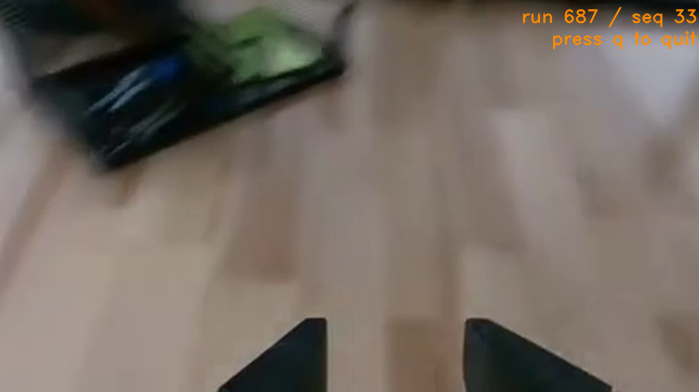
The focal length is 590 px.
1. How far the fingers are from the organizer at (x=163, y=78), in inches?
12.2 inches
